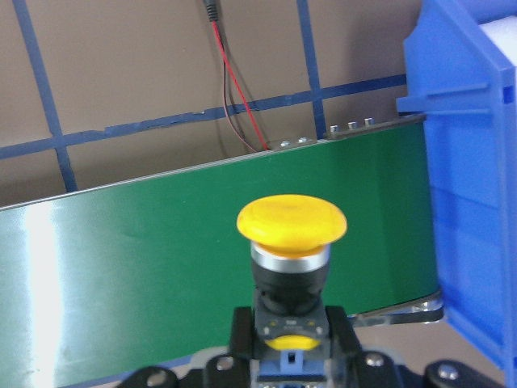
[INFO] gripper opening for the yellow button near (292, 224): 4.1 cm
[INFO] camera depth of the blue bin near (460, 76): 26.7 cm
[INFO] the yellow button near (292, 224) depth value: 13.8 cm
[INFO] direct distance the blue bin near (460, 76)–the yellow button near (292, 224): 20.7 cm
